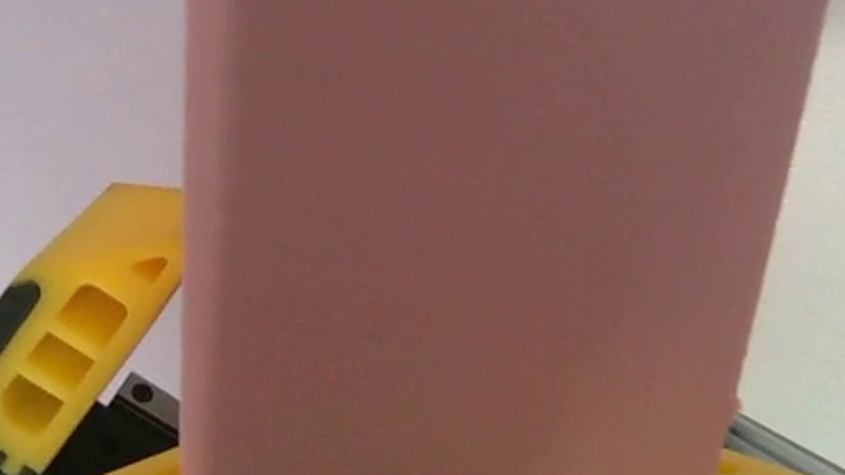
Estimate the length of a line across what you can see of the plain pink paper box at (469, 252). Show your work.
Real span ≈ 4.3 cm
Edges: (189, 251), (769, 254)
Span in pixels = sqrt((769 - 189)^2 + (254 - 251)^2) = 580 px
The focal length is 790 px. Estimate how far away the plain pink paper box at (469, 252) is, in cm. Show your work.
Depth = focal length * real span / span in pixels = 790 * 4.3 / 580 = 5.9 cm
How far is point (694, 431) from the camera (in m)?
0.063
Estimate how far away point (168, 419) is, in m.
0.215
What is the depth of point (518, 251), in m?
0.056
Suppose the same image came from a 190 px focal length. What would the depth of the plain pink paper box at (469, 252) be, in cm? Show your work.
Depth = focal length * real span / span in pixels = 190 * 4.3 / 580 = 1.4 cm
